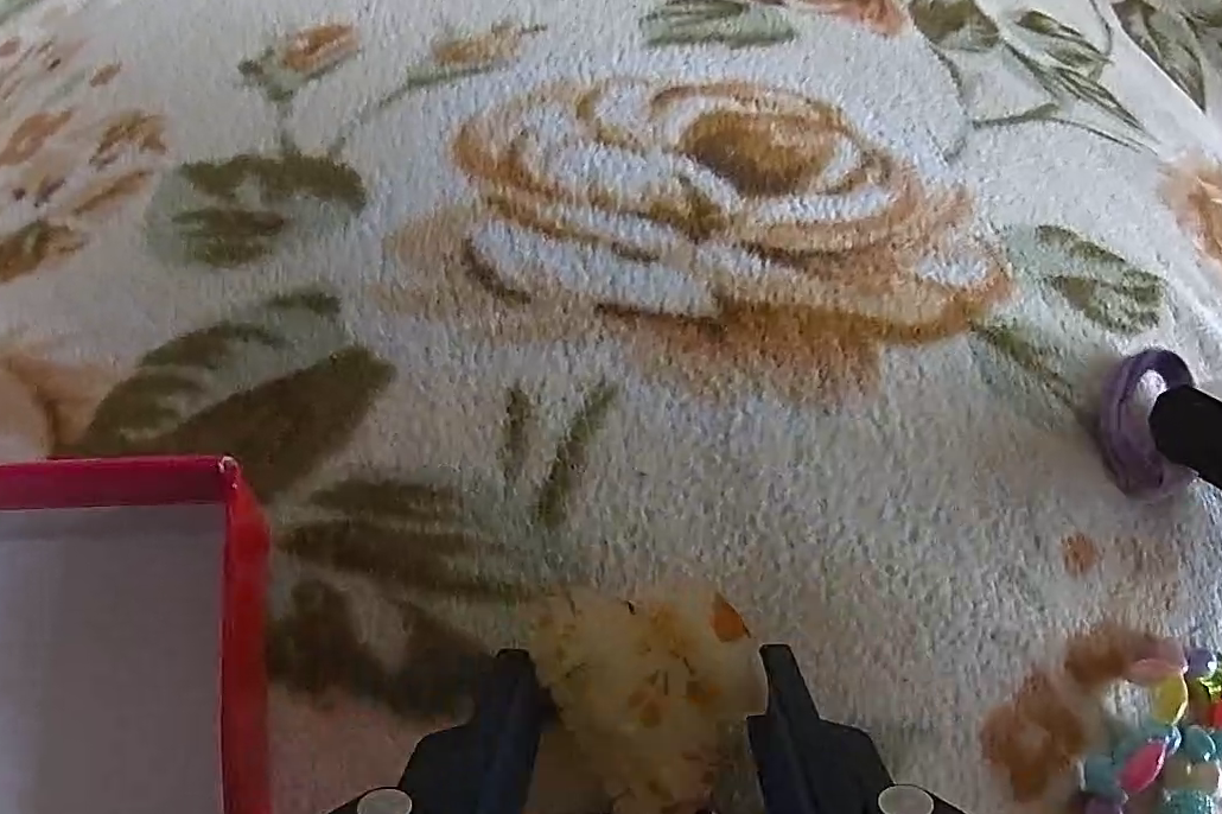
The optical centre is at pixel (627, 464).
- Please provide the camera-relative position of the pale yellow stone-like pendant as an (x, y, z) triple in inches, using the convention x right, y down, z forward.
= (0.1, 1.3, 4.3)
